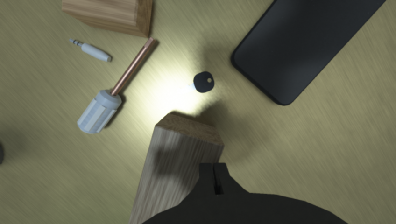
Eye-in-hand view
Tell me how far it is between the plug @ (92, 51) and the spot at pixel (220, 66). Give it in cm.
I'd say 11.7 cm.

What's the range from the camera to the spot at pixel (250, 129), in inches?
About 6.0 in from the camera.

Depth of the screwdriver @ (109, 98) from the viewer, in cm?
About 12.6 cm.

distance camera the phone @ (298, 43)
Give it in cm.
13.0 cm, roughly.

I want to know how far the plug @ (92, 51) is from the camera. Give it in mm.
129 mm from the camera.

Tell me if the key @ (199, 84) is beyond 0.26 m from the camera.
No.

